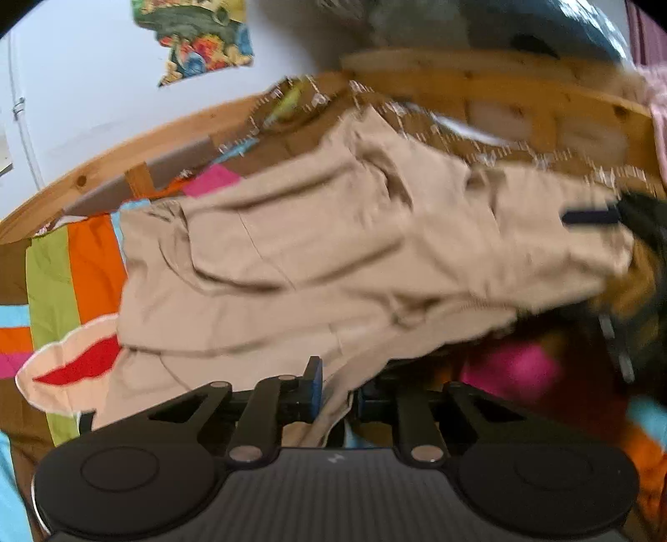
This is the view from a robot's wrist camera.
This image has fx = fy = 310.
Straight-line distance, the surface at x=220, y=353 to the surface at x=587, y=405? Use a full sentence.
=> The straight-line distance between the surface at x=220, y=353 and the surface at x=587, y=405 is 31.2 cm.
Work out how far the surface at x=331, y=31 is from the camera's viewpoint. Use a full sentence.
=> The distance from the camera to the surface at x=331, y=31 comes out to 63.0 cm.
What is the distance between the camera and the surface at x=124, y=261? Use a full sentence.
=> The camera sees the surface at x=124, y=261 at a depth of 37.6 cm.
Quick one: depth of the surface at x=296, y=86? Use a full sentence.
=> The surface at x=296, y=86 lies at roughly 52.9 cm from the camera.
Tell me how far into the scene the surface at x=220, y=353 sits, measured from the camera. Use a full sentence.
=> The surface at x=220, y=353 lies at roughly 26.9 cm from the camera.
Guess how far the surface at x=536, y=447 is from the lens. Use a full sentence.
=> The distance from the camera to the surface at x=536, y=447 is 5.3 cm.
